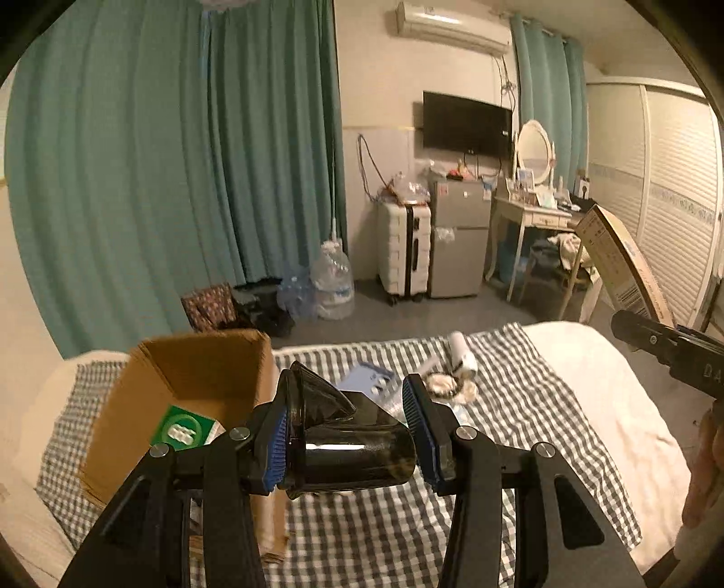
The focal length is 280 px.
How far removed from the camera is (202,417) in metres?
0.30

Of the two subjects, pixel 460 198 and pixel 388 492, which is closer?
pixel 388 492

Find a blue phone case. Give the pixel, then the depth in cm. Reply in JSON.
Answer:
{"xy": [369, 377], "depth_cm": 45.9}

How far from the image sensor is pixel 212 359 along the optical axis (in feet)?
1.18

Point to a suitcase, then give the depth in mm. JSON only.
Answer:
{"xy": [404, 249], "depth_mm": 1578}

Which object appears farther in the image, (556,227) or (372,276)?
(372,276)

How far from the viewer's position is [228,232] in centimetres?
181.2

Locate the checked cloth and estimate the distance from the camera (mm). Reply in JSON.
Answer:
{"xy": [520, 407], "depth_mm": 373}

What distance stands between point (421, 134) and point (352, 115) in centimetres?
48.2

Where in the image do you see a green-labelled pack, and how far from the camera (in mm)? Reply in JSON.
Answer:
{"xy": [183, 428], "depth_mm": 288}

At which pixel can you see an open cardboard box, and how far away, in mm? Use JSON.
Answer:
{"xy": [198, 385], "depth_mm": 387}

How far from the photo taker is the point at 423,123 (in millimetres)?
1470

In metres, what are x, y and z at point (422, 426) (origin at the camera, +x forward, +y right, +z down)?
(0.083, 0.023, 0.038)

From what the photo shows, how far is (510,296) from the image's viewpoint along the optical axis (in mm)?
1712

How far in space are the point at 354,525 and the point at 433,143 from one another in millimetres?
1940

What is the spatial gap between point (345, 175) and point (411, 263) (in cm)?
74.4

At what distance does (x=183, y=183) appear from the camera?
1.25 metres

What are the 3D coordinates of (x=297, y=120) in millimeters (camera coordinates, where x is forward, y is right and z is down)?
(1503, -355, -1250)

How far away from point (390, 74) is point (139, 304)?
6.396 ft

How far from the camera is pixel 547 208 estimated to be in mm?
1435

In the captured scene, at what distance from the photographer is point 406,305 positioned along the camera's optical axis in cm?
175.5

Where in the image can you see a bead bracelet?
(446, 385)

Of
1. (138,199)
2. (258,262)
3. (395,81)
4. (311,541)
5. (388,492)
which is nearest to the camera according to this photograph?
(311,541)
